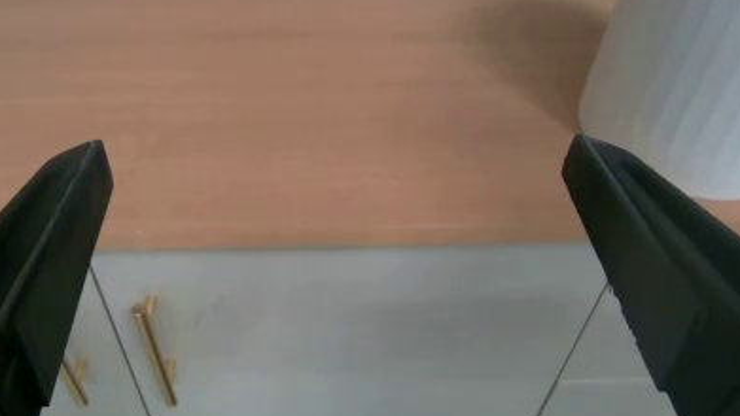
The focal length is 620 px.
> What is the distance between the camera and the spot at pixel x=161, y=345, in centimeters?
about 54.4 centimeters
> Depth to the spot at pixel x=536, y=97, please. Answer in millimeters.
about 564 millimeters
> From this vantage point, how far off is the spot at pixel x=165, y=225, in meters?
about 0.420 meters
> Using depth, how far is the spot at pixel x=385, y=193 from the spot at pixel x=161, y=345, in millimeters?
about 254 millimeters
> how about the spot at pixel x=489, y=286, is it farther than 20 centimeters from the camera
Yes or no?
yes
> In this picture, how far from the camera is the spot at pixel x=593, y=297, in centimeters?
about 54.3 centimeters
